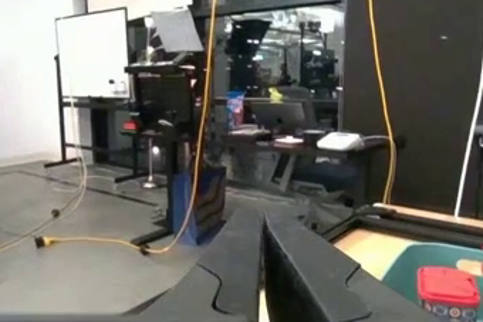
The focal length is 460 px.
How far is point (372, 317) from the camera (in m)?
0.058
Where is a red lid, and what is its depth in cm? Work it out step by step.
Location: (446, 285)
Opposite edges: (418, 286), (476, 286)
Size in pixels = 476 - 418 = 58 px
Actual size ~ 4.9 cm
Distance from the camera = focal length * actual size / size in pixels = 460 * 4.9 / 58 = 38.9 cm
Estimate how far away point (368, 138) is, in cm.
247.0
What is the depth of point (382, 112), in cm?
295.3
